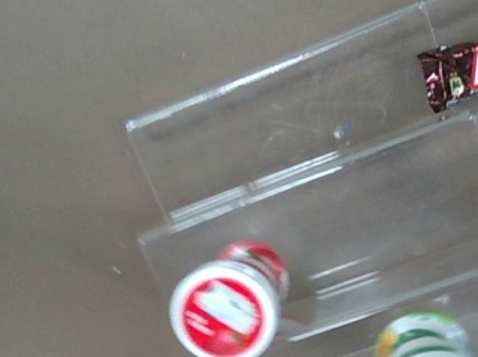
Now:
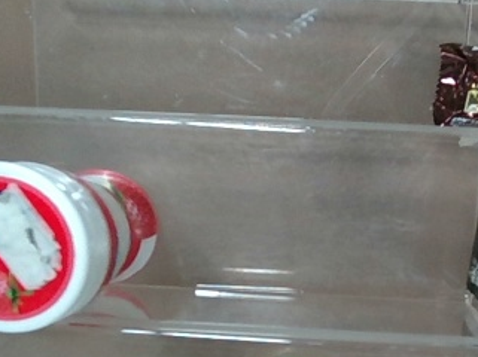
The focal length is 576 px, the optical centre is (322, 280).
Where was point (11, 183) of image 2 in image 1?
[212, 280]
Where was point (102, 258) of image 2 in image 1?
[275, 300]
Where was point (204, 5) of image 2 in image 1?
[242, 96]
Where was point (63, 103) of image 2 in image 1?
[176, 204]
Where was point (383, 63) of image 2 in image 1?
[381, 80]
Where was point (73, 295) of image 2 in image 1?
[271, 327]
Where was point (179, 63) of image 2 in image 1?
[241, 143]
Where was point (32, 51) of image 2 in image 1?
[142, 178]
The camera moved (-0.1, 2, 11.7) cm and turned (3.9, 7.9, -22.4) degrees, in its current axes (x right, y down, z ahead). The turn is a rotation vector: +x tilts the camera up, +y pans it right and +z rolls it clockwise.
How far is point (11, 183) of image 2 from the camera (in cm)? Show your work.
Same point in image 1: (212, 280)
Lens distortion: small
With the camera's turn undone = (212, 280) rotated by (-3.9, -7.9, 22.4) degrees = (130, 260)
Disparity in x = 130 - 11 = 119 px
Pixels from centre = 130 - 322 = -192 px
Depth = (focal length * move right - pixels from centre * move ahead) / disparity = (576 * (-0.1) - (-192) * 11.7) / 119 = (-57.6 - (-2246.4)) / 119 = 2188.8 / 119 = 18.4 cm
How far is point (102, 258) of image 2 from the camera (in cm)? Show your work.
Same point in image 1: (275, 300)
Lens distortion: small
With the camera's turn undone = (275, 300) rotated by (-3.9, -7.9, 22.4) degrees = (183, 304)
Disparity in x = 183 - 102 = 81 px
Pixels from centre = 183 - 322 = -139 px
Depth = (focal length * move right - pixels from centre * move ahead) / disparity = (576 * (-0.1) - (-139) * 11.7) / 81 = (-57.6 - (-1626.3)) / 81 = 1568.7 / 81 = 19.4 cm
